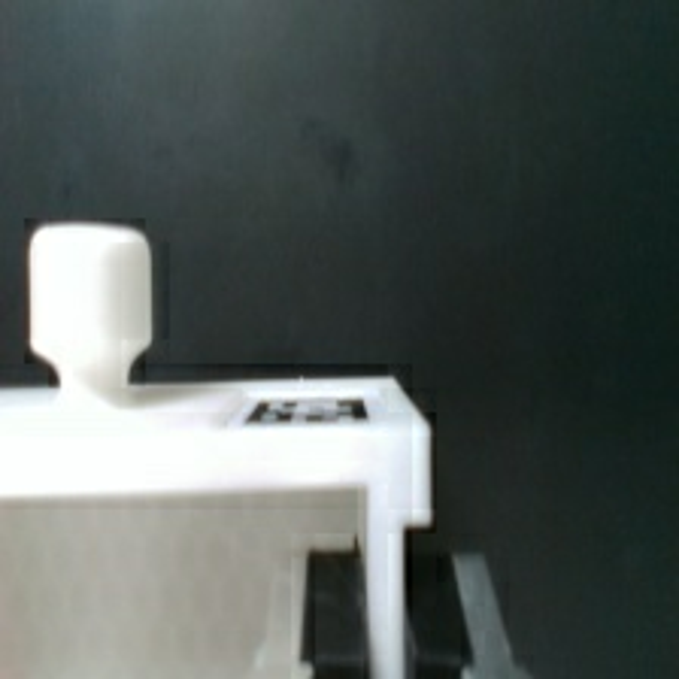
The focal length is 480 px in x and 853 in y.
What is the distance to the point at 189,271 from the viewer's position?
0.12 meters

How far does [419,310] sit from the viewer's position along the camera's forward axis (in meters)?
0.12

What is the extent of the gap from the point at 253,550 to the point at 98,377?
0.05 metres

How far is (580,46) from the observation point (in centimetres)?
11.4

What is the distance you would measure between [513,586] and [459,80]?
7.0 cm

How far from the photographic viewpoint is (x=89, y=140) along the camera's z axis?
0.12 metres

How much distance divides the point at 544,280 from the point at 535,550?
36 mm

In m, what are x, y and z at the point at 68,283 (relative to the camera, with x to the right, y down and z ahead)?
(-0.049, -0.005, 0.085)

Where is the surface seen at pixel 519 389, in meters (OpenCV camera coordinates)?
(0.042, 0.007, 0.115)

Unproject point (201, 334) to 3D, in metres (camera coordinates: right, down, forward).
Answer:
(-0.035, 0.000, 0.118)

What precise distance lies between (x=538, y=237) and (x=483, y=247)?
0.042ft

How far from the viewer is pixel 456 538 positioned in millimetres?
116

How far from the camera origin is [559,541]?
115mm

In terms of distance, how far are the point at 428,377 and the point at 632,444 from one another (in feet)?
0.16

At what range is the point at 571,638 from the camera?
115 millimetres

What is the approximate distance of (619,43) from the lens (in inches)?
4.47

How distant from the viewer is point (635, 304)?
0.11m
